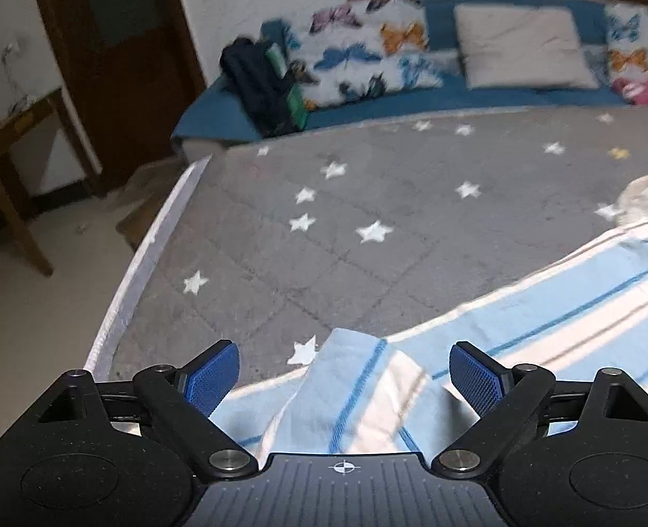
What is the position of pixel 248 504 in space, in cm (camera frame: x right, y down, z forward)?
(-1.2, 3.8, 5.3)

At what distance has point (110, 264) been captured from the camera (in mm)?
1584

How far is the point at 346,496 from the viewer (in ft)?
0.18

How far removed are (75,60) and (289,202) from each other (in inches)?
85.86

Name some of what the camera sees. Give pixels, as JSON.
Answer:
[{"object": "folded sleeve", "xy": [362, 401]}]

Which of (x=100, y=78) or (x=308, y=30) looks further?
(x=100, y=78)

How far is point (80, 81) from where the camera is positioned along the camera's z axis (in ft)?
5.75

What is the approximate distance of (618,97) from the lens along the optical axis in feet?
3.79

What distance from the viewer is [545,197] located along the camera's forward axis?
0.31m

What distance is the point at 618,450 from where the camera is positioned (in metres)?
0.05

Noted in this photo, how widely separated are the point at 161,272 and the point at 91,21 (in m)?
2.32

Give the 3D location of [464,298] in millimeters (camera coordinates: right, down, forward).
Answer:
(93, 24, 248)

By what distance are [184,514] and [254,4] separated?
6.454 ft

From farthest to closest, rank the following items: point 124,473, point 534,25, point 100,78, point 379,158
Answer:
point 100,78
point 534,25
point 379,158
point 124,473

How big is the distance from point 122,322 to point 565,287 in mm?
344

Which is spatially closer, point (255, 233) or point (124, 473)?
point (124, 473)

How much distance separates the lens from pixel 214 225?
38.0 centimetres

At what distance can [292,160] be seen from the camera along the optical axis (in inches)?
17.73
